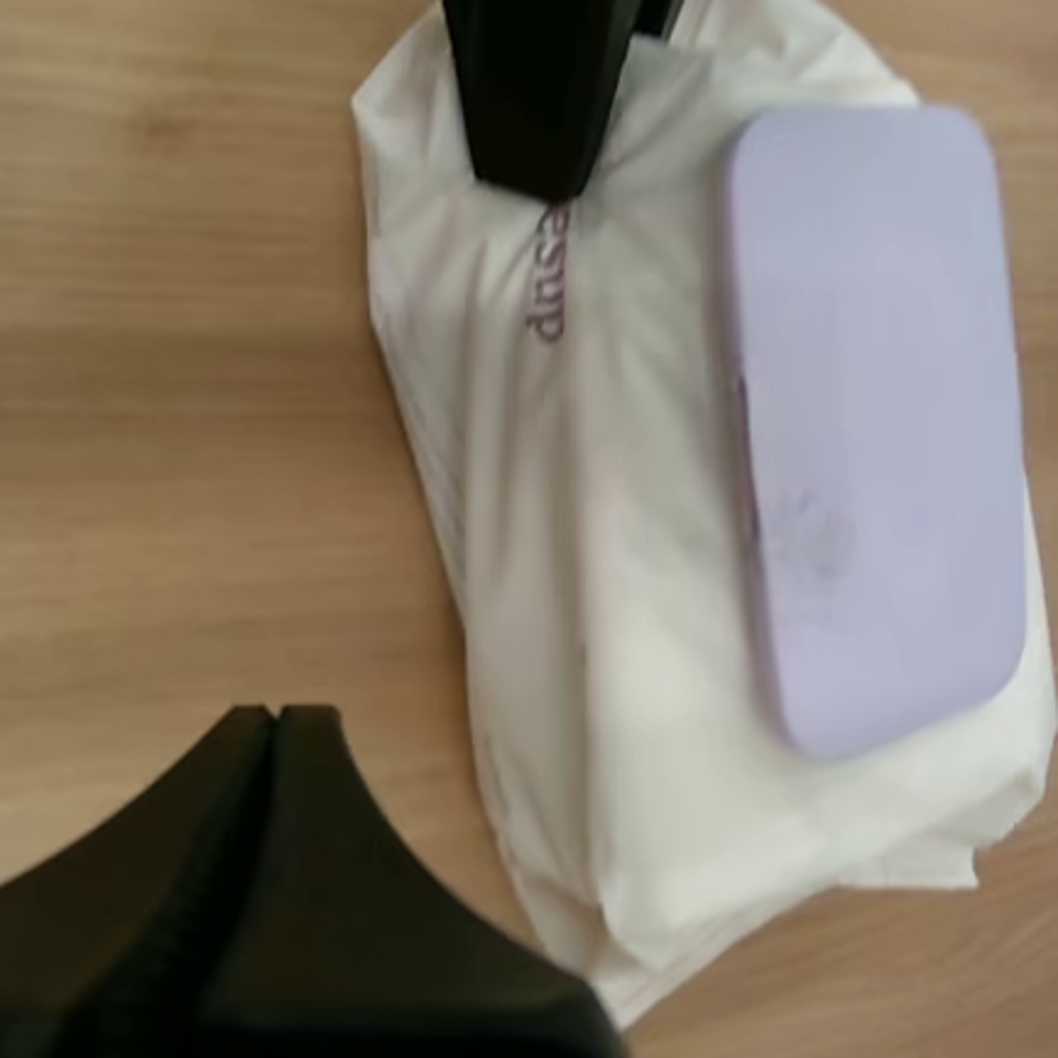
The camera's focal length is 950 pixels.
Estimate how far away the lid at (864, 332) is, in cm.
17.4
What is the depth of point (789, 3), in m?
0.194
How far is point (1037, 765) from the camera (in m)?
0.196
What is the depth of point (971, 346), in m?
0.178
